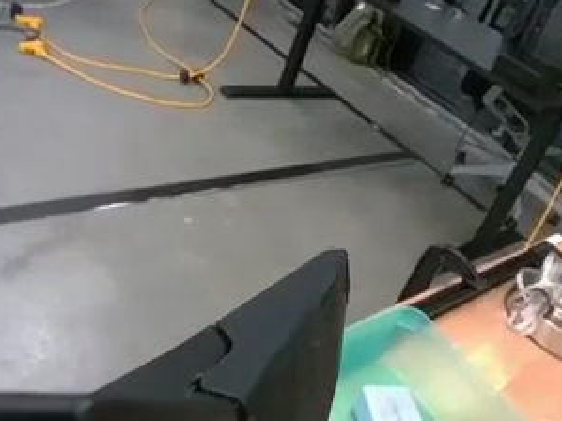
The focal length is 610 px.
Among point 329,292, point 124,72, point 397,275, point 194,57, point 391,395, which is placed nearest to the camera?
point 329,292

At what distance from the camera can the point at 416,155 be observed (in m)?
3.144

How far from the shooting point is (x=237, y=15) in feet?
12.995

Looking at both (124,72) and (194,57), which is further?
(194,57)

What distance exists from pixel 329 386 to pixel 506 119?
3.032 m

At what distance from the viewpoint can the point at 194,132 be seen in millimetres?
2596

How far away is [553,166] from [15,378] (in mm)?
2725

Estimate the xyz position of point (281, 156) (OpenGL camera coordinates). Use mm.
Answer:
(11, 233, -2672)

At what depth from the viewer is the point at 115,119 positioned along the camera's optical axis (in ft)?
8.172

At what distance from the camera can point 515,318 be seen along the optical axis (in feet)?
2.176

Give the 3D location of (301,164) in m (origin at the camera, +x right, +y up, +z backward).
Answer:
(0.099, 0.202, -2.678)

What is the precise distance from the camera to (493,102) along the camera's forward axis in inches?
112.86

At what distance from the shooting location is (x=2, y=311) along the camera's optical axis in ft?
5.305

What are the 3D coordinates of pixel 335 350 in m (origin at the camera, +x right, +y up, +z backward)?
(0.009, -0.022, -0.098)

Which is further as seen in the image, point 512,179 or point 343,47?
point 343,47

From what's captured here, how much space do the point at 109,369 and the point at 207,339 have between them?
5.164 ft

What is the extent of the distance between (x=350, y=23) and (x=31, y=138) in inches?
95.63

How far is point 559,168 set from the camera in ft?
10.291

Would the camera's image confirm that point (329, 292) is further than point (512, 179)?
No

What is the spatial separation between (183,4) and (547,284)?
3510 mm

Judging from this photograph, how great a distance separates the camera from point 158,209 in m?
2.121

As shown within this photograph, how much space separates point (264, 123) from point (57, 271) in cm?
135.5

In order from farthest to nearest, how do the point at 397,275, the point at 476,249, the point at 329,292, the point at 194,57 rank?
the point at 194,57 > the point at 476,249 > the point at 397,275 > the point at 329,292
